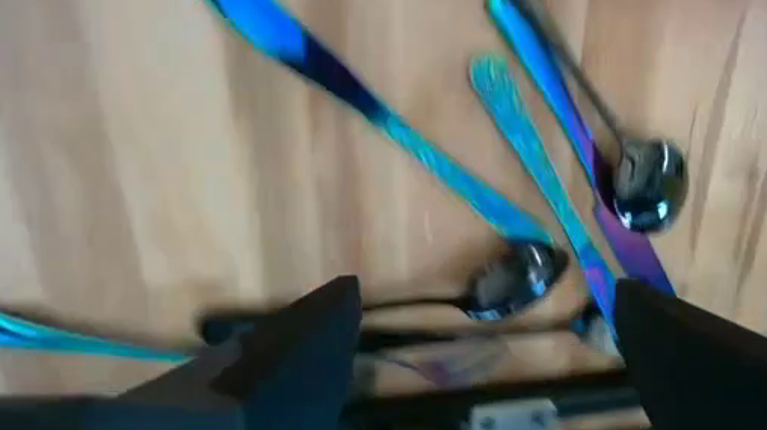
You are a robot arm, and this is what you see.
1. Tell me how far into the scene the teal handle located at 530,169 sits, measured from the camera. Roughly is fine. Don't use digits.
Two hundred fifty-seven millimetres.
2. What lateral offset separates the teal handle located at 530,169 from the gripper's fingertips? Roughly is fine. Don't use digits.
Right by thirty-five millimetres.
